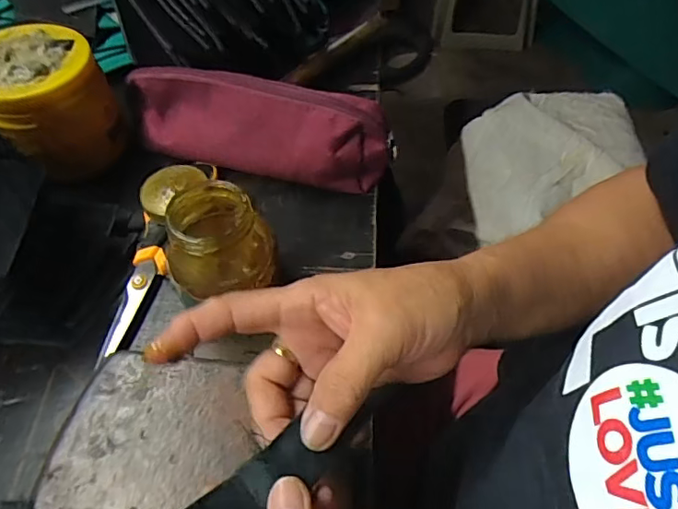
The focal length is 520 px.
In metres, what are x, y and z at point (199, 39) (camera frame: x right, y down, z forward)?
(-0.119, -0.183, 0.445)

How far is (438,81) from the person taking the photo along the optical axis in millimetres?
1649

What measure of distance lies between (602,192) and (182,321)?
0.274 meters

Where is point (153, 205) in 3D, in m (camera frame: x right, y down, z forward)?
(-0.143, -0.038, 0.401)

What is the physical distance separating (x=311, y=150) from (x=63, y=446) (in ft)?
0.839

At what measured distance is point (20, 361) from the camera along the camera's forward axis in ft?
1.154

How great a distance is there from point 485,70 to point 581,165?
43.43 inches

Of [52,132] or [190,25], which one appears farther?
[190,25]

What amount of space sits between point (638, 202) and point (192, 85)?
0.333 m

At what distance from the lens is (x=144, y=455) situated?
0.961 feet

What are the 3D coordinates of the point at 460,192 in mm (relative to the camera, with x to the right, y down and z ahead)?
(165, -85, 713)

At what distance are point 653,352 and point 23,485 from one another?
0.335 meters

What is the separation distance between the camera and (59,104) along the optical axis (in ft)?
1.270

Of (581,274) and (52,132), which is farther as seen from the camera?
(52,132)

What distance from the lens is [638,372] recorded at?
0.195 metres

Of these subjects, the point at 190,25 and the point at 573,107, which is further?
the point at 573,107

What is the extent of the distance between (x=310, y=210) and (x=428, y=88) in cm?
134.1

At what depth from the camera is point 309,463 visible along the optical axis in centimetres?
22.3

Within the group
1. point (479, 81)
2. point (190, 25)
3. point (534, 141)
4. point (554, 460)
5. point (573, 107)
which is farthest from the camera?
point (479, 81)

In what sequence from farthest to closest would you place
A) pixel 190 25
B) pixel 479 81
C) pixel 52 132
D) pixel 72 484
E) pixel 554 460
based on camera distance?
pixel 479 81 > pixel 190 25 > pixel 52 132 > pixel 72 484 > pixel 554 460

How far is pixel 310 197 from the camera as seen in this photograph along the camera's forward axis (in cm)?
43.4

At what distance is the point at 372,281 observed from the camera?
250 millimetres

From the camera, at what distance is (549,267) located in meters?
0.292
